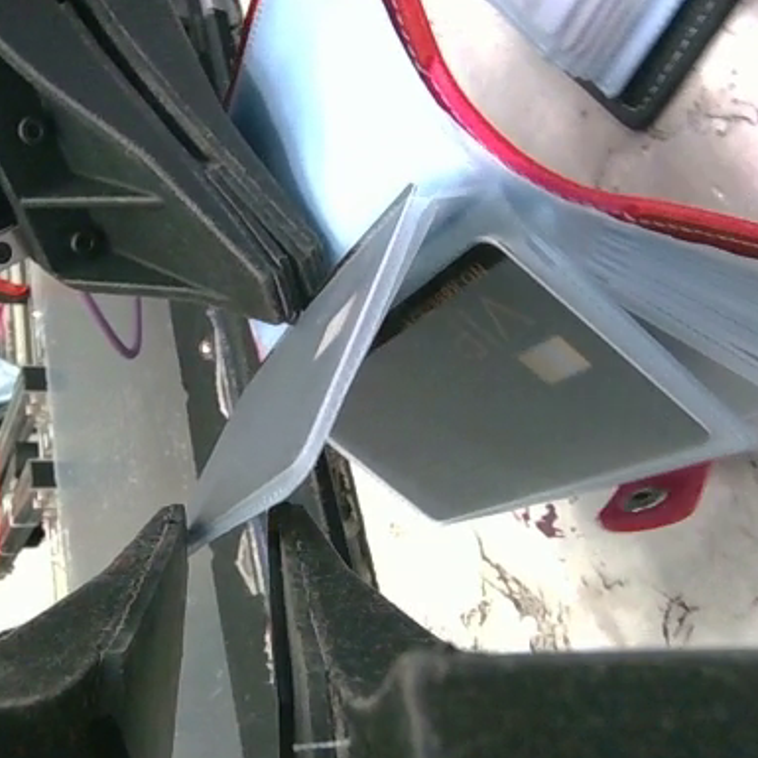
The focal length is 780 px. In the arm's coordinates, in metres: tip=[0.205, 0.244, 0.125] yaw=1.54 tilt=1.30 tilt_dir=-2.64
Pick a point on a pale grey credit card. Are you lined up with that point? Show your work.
Pale grey credit card: at (487, 404)
Going straight down, the gripper lands at: (618, 511)
Gap right in the picture ≈ 0.018 m, ignoring height (the point only appears left of the landing spot because of the viewpoint)
Gap up in the picture ≈ 0.023 m
Picture right, in the arm's axes = (cos(yaw), sin(yaw)) = (cos(1.54), sin(1.54)) = (0.031, 1.000)
Picture up, in the arm's axes = (-sin(yaw), cos(yaw)) = (-1.000, 0.031)
Move = gap right * picture right + gap up * picture up = 0.018 * (0.031, 1.000) + 0.023 * (-1.000, 0.031) = (-0.022, 0.019) m
Target = tip + move = (0.205, 0.244) + (-0.022, 0.019) = (0.183, 0.263) m
Distance to move = sqrt((-0.022)^2 + 0.019^2) = 0.029 m
Lined up (within 0.02 m)? 0.029 >= 0.02, so no
